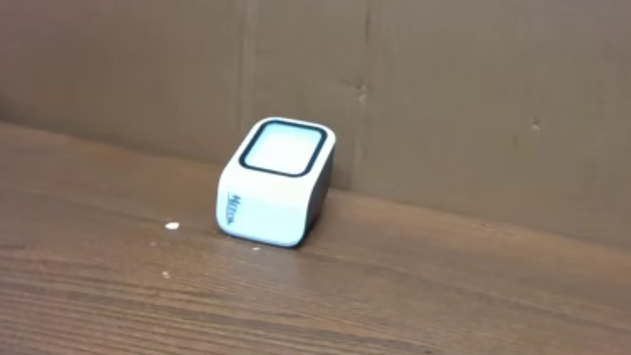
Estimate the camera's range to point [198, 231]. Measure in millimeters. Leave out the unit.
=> 538
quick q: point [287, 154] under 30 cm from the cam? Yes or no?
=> No
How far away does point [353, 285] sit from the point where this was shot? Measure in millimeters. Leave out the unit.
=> 469
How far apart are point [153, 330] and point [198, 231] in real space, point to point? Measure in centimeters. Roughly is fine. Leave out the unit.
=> 15
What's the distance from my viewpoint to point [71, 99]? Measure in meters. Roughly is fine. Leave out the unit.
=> 0.76
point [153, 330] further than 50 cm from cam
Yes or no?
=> No
